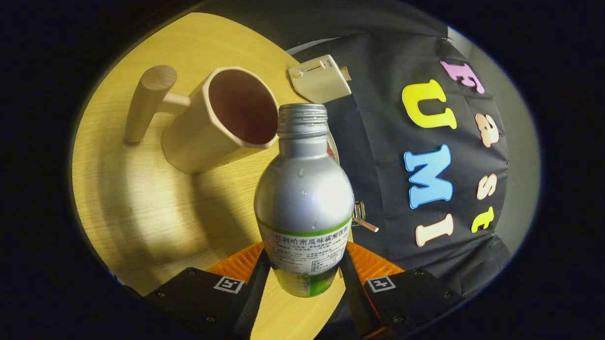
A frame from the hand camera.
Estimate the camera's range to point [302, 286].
about 104 mm
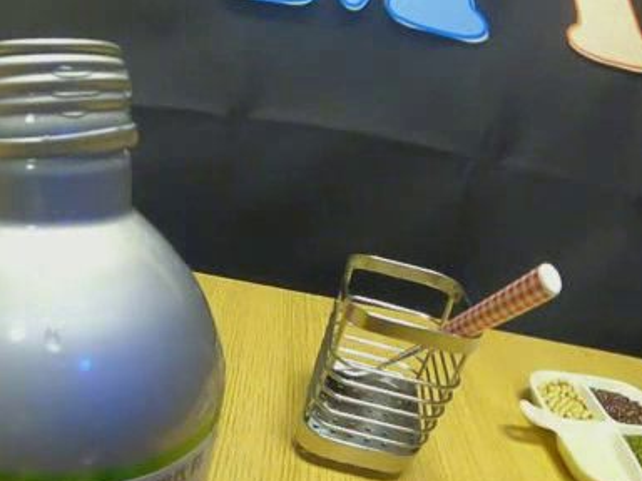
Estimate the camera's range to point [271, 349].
about 382 mm
